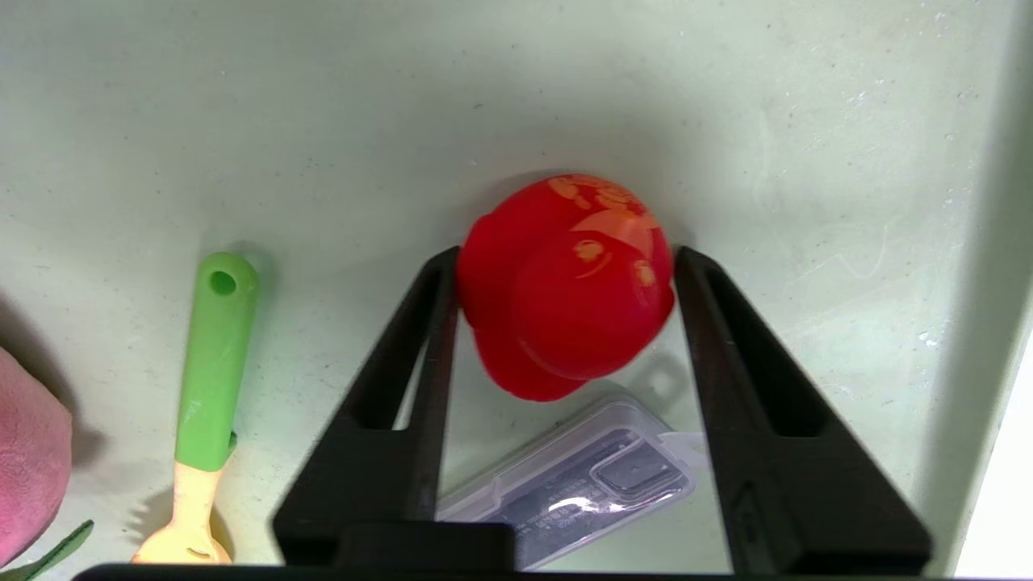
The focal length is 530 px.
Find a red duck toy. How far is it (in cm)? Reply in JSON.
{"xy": [565, 255], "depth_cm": 10.6}
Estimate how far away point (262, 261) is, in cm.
13.1
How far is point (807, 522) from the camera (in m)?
0.068
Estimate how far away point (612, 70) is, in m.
0.100
